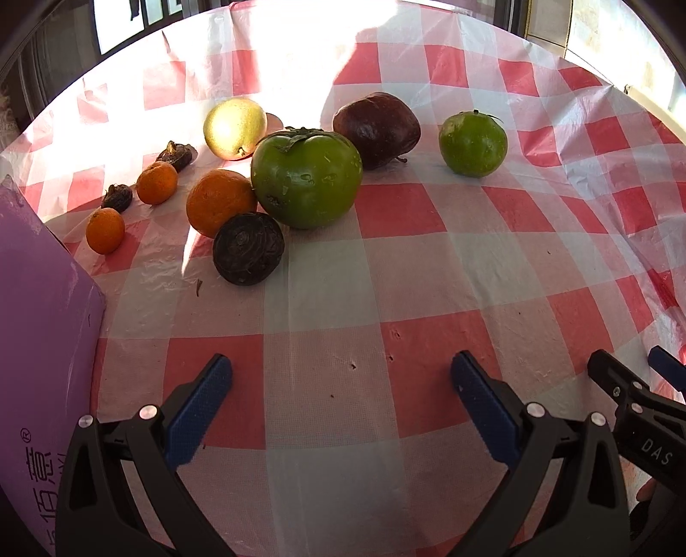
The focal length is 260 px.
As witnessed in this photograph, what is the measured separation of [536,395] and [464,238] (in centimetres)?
10.4

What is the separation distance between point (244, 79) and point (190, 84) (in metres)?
0.06

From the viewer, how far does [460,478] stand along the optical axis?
0.262 feet

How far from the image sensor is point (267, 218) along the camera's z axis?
0.13 metres

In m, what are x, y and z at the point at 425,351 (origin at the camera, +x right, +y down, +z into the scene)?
(0.038, 0.032, 0.115)

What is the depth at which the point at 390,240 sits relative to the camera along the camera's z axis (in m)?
0.15

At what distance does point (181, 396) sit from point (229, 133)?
20.0 centimetres

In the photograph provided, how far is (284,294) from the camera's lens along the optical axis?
132mm

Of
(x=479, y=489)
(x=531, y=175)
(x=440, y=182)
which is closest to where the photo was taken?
(x=479, y=489)

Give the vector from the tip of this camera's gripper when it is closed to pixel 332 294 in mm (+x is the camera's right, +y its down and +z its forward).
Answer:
(-4, -29, 2)

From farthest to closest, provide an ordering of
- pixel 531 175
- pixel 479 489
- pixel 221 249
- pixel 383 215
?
pixel 531 175 → pixel 383 215 → pixel 221 249 → pixel 479 489

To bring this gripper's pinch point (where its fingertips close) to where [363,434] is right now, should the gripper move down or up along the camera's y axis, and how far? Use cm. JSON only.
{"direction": "down", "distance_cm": 2.7}

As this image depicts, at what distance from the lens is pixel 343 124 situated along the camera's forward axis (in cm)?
16.4

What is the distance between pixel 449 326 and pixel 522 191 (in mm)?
169

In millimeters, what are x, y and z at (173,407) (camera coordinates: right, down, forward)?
(-54, 40, 65)

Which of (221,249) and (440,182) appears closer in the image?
(221,249)

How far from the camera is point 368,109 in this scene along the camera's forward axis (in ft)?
0.50

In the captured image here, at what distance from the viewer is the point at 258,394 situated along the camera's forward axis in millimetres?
103

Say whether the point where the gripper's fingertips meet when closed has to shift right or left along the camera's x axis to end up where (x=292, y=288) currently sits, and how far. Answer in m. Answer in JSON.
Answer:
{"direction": "left", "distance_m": 0.025}

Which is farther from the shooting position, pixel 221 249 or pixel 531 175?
pixel 531 175

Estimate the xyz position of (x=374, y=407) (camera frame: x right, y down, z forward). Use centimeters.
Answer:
(1.3, 5.2, 10.1)

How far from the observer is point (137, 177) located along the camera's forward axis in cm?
21.0

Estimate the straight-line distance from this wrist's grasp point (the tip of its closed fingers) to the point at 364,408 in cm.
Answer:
3.6

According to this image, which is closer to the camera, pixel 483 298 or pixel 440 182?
pixel 483 298

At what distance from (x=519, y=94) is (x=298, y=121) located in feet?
0.93

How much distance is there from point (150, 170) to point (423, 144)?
252mm

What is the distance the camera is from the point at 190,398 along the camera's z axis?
0.07m
